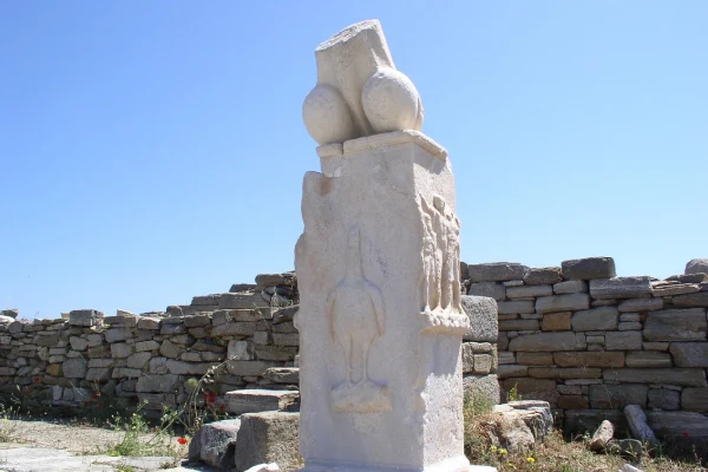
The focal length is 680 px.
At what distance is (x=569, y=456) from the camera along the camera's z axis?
5387mm

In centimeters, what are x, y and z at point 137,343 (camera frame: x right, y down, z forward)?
(-280, 140, 880)

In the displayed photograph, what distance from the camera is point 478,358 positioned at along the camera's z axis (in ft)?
21.0

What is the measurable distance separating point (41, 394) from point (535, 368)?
22.0ft

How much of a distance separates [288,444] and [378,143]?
2.63 metres

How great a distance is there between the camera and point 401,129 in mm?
3086

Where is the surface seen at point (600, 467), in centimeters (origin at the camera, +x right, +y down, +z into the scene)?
(182, 171, 502)

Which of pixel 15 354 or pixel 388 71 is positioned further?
pixel 15 354

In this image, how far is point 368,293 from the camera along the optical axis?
294 cm

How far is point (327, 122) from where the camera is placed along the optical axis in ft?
10.5

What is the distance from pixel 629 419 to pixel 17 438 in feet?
19.8

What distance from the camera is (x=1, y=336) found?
10.2m

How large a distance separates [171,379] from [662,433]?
556 centimetres

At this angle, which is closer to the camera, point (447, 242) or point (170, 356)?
point (447, 242)

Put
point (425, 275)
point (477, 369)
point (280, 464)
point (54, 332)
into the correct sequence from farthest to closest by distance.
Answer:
point (54, 332) → point (477, 369) → point (280, 464) → point (425, 275)

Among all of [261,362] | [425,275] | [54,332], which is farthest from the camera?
[54,332]

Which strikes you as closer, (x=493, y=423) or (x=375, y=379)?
(x=375, y=379)

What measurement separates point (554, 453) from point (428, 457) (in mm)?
2988

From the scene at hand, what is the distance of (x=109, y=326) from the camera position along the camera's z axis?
9117 millimetres

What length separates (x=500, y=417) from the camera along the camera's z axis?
537 cm

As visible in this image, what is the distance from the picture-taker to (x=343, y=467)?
9.64 ft

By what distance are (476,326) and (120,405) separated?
4.96 m

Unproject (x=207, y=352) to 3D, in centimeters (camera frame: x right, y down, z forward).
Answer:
(-178, 140, 823)
